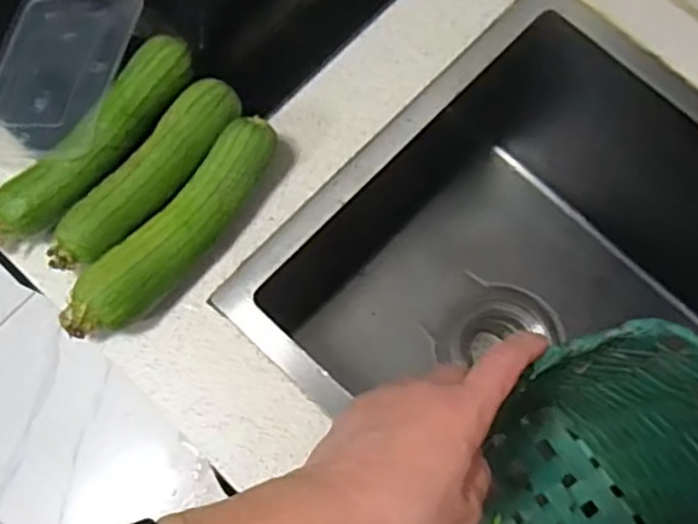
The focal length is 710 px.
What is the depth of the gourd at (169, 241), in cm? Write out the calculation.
Edges: (69, 335), (274, 130)
True size ≈ 23.1 cm
Size in the image = √((274 - 69)² + (335 - 130)²) = 290 px
Distance = focal length × true size / size in the image = 710 × 23.1 / 290 = 56.6 cm
